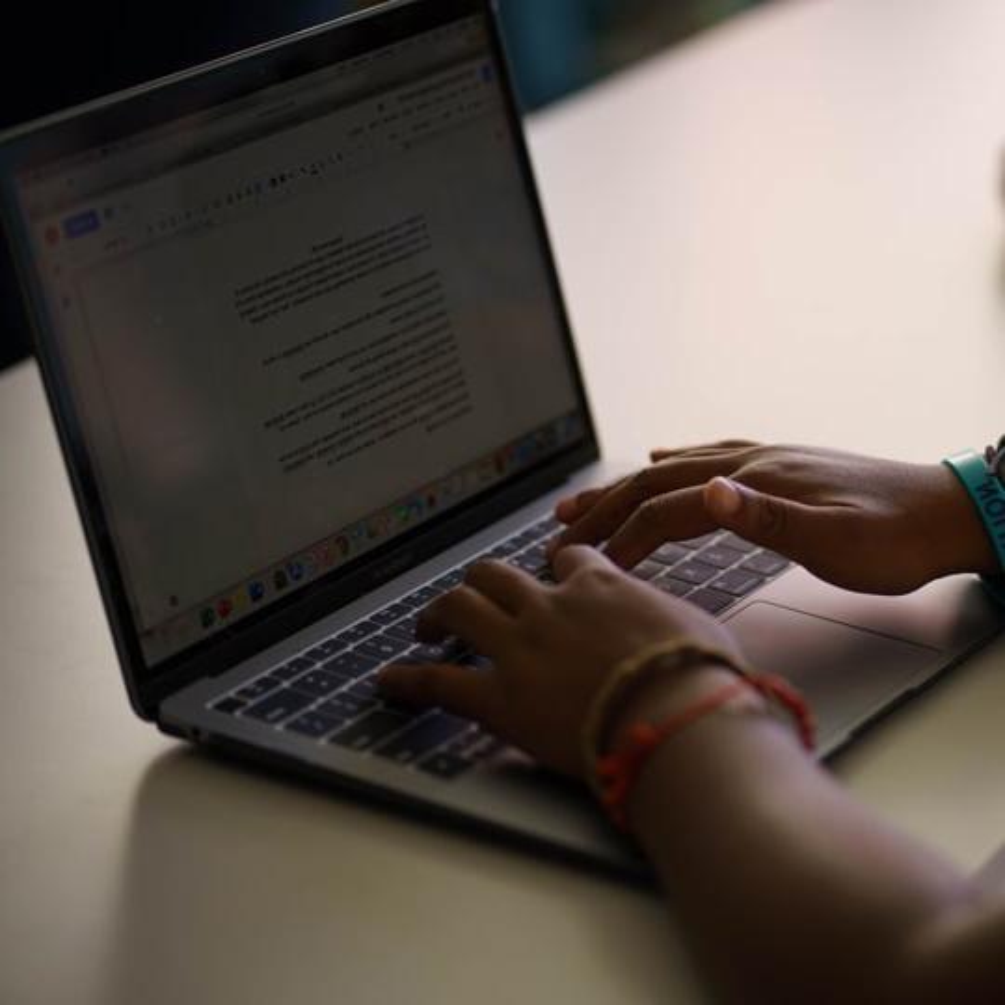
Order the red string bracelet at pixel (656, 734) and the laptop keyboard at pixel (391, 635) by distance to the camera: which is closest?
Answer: The red string bracelet
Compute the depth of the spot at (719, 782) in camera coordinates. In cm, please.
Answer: 86.1cm
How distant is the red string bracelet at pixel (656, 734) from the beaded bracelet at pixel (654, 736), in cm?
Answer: 0.1cm
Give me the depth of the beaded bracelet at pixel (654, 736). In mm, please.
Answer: 883mm
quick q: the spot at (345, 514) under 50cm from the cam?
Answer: Nope
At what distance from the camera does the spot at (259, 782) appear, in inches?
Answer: 38.9in
